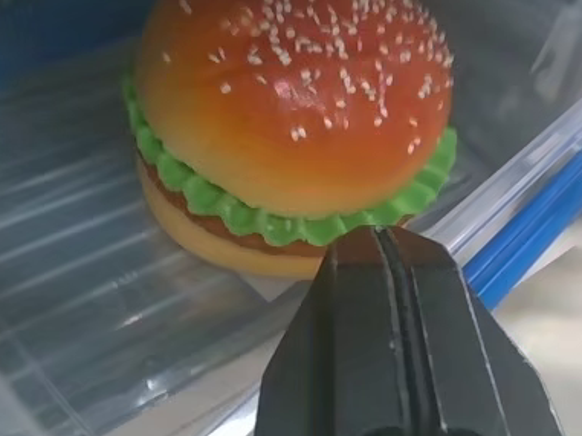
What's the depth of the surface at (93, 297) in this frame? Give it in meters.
Looks like 0.188 meters.
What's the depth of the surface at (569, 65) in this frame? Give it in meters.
Looks like 0.227 meters.
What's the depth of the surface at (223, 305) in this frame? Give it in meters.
Looks like 0.187 meters.
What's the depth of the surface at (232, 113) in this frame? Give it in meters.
Looks like 0.166 meters.
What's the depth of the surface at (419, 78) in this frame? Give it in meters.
Looks like 0.178 meters.
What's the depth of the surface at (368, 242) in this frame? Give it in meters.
Looks like 0.084 meters.
